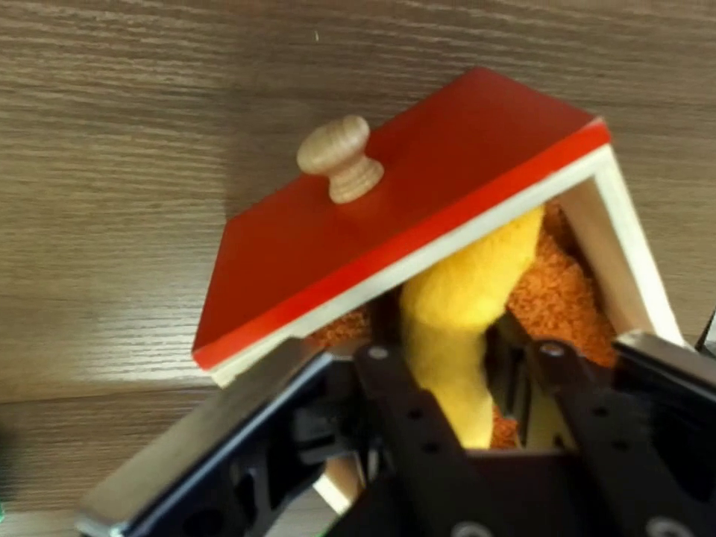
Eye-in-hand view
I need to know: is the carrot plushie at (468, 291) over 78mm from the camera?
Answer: Yes
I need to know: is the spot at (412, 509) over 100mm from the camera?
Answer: No
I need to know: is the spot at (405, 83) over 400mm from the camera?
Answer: No
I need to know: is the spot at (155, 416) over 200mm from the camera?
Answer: Yes
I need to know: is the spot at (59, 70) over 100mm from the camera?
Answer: Yes
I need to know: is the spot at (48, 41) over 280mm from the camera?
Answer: No
